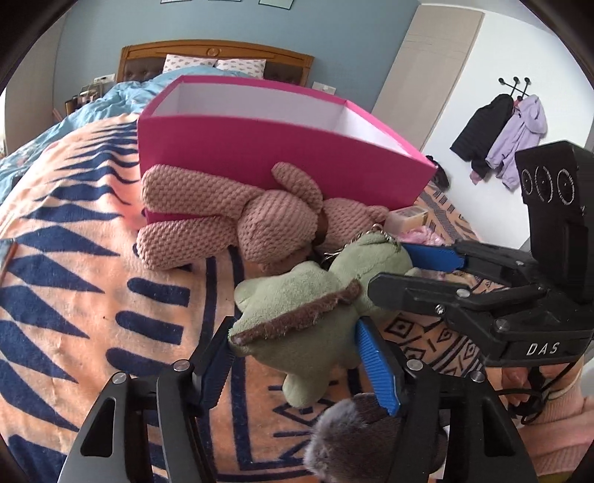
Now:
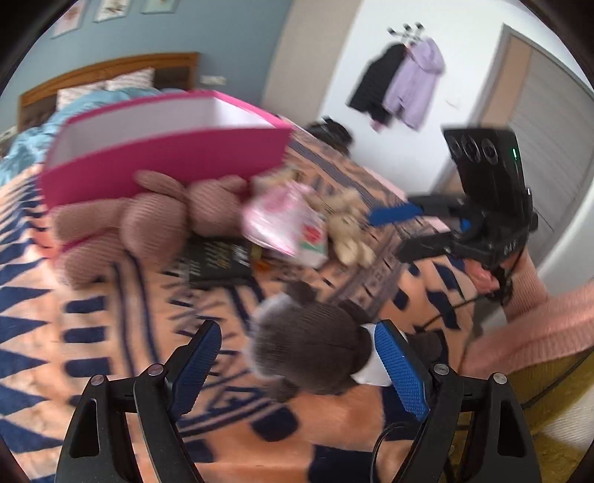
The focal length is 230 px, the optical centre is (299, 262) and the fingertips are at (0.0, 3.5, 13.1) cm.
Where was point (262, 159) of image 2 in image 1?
[398, 191]
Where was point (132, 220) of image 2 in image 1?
[257, 215]
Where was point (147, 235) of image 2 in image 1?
[268, 239]
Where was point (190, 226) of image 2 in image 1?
[314, 243]
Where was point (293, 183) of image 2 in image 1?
[428, 230]
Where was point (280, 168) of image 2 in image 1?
[412, 207]
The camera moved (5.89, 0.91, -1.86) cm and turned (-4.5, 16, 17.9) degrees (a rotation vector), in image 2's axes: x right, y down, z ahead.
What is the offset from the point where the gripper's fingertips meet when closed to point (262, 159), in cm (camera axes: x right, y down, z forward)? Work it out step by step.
Same point in image 1: (398, 191)
Lens distortion: too large to triangulate
Estimated depth ≈ 25.5 cm
Right of the camera ≈ -4.4 cm
Down from the camera ≈ -12.4 cm
From the fingertips = (right, down, depth) - fingertips = (-4.4, -12.4, 25.5) - (0.0, 3.5, 13.1) = (-4.4, -15.9, 12.4) cm
Between the fingers? no
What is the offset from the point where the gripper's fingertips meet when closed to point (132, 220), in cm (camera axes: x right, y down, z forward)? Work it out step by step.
Same point in image 1: (257, 215)
Lens distortion: too large to triangulate
Estimated depth ≈ 14.5 cm
Right of the camera ≈ -13.2 cm
Down from the camera ≈ -3.4 cm
From the fingertips = (right, down, depth) - fingertips = (-13.2, -3.4, 14.5) - (0.0, 3.5, 13.1) = (-13.2, -6.9, 1.4) cm
Between the fingers? no
